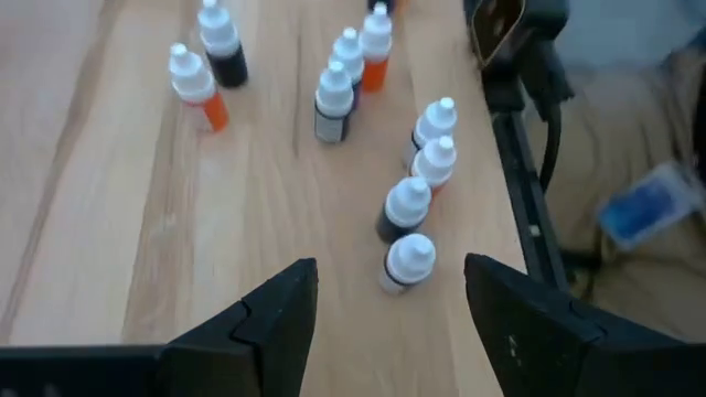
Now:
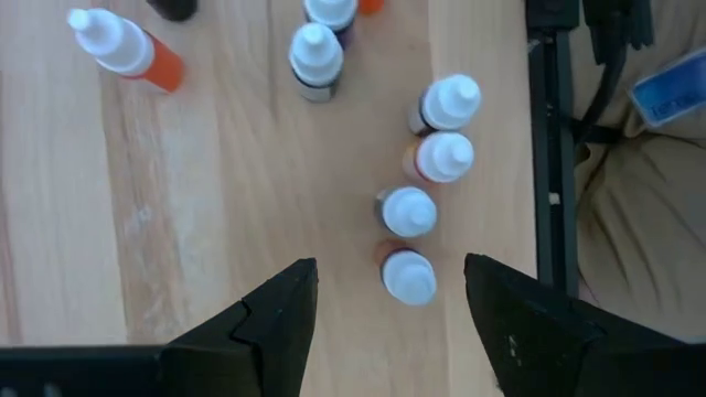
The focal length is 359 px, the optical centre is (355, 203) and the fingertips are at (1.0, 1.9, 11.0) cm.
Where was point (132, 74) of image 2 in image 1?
[197, 98]
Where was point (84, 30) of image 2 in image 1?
[178, 54]
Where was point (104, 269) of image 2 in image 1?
[118, 268]
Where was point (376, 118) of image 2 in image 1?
[377, 159]
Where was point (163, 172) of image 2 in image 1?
[195, 188]
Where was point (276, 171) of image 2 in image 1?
[292, 193]
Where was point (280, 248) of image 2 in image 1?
[289, 257]
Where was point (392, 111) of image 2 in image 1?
[390, 156]
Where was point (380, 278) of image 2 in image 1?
[382, 289]
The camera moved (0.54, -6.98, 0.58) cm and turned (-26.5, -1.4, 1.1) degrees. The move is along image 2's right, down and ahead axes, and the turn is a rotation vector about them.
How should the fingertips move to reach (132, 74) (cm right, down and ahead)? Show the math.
Match in image 1: (197, 98)
Lens distortion: small
Without the rotation = (197, 98) rotated by (26.5, 1.4, -1.1) degrees = (157, -122)
Disparity in y = -122 - 74 = -196 px
Pixels from centre = -122 - 203 = -325 px
Depth = (focal length * move down - pixels from centre * move ahead) / disparity = (359 * (-6.98) - (-325) * 0.58) / (-196) = (-2505.82 - (-188.5)) / (-196) = -2317.32 / (-196) = 11.8 cm
Right of the camera = (x - centre x) * depth / focal length = (132 - 355) * 11.8 / 359 = -7.3 cm
Down from the camera = (y - centre y) * depth / focal length = (74 - 203) * 11.8 / 359 = -4.2 cm
From the fingertips = (right, down, depth) - fingertips = (-7.3, -4.2, 11.8) - (1.0, 1.9, 11.0) = (-8.3, -6.1, 0.8) cm
Would closing now pinch that exact spot? no
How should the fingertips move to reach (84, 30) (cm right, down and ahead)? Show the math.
Match in image 1: (178, 54)
Lens distortion: small
Without the rotation = (178, 54) rotated by (26.5, 1.4, -1.1) degrees = (115, -200)
Disparity in y = -200 - 30 = -230 px
Pixels from centre = -200 - 203 = -403 px
Depth = (focal length * move down - pixels from centre * move ahead) / disparity = (359 * (-6.98) - (-403) * 0.58) / (-230) = (-2505.82 - (-233.74)) / (-230) = -2272.08 / (-230) = 9.9 cm
Right of the camera = (x - centre x) * depth / focal length = (84 - 355) * 9.9 / 359 = -7.5 cm
Down from the camera = (y - centre y) * depth / focal length = (30 - 203) * 9.9 / 359 = -4.8 cm
From the fingertips = (right, down, depth) - fingertips = (-7.5, -4.8, 9.9) - (1.0, 1.9, 11.0) = (-8.5, -6.7, -1.1) cm
Would closing now pinch that exact spot? no
